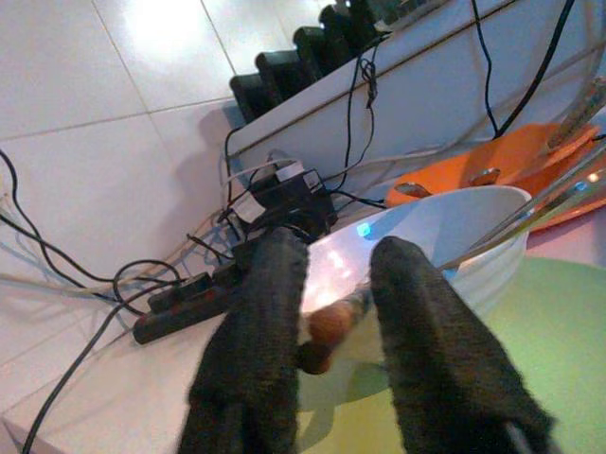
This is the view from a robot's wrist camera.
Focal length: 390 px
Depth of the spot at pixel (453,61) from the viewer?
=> roughly 503 mm
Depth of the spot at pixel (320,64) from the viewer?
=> roughly 685 mm
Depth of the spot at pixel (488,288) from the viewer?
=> roughly 152 mm
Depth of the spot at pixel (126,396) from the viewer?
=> roughly 355 mm
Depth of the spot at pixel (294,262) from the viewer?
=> roughly 93 mm
